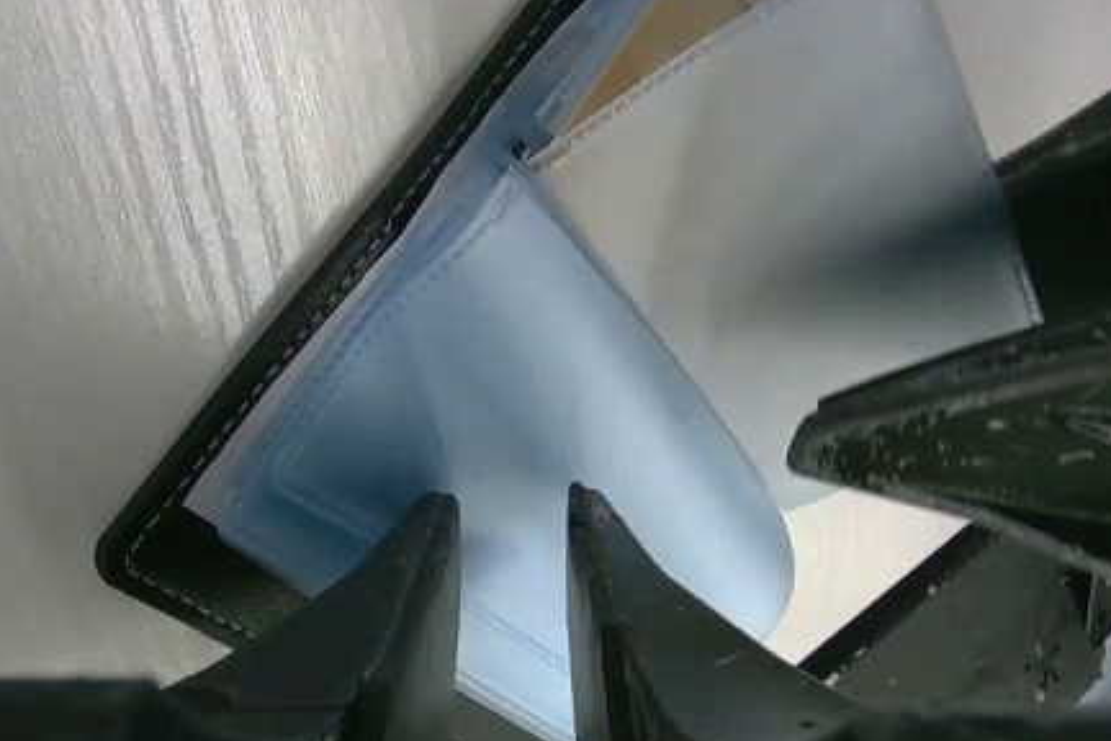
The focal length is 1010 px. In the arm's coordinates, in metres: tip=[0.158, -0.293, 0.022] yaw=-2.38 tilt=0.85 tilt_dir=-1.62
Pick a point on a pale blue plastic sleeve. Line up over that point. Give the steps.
Pale blue plastic sleeve: pixel (515, 384)
Going straight down, the gripper lands at: (498, 509)
Gap right in the image ≈ 0.002 m
Gap up in the image ≈ 0.018 m
Image right, in the arm's axes = (cos(yaw), sin(yaw)) = (cos(-2.38), sin(-2.38)) = (-0.724, -0.690)
Image up, in the arm's axes = (-sin(yaw), cos(yaw)) = (0.690, -0.724)
Move = gap right × image right + gap up × image up = 0.002 × (-0.724, -0.690) + 0.018 × (0.690, -0.724) = (0.011, -0.014) m
New position = tip + move = (0.158, -0.293) + (0.011, -0.014) = (0.169, -0.307) m
Length of the move = √(0.011² + (-0.014)²) = 0.018 m
Already lined up (within 0.02 m)? 0.018 < 0.02, so yes
